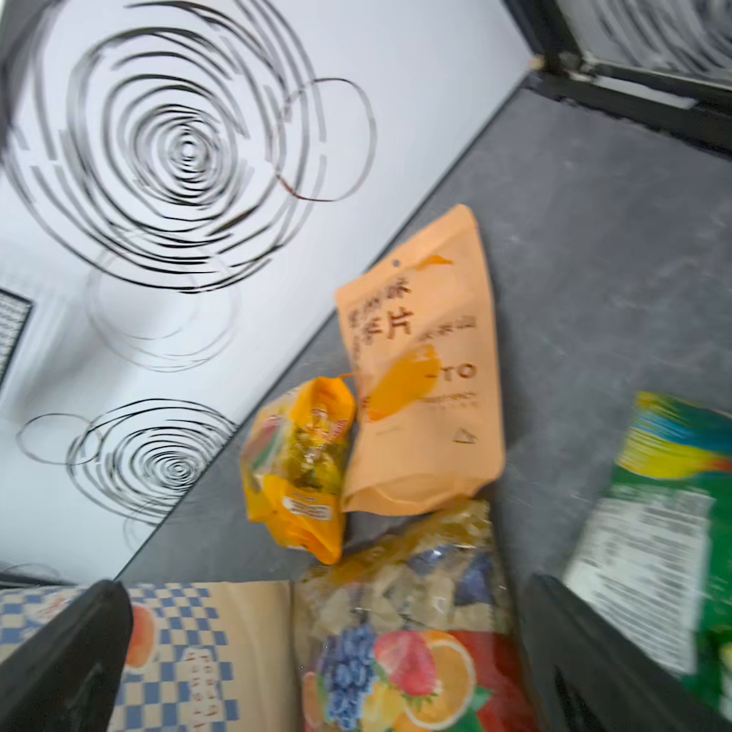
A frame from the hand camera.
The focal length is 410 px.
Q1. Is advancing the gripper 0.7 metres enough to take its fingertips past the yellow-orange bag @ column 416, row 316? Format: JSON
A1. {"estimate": true}

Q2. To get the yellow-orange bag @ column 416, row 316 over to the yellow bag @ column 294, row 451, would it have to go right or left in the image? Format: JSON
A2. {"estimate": "left"}

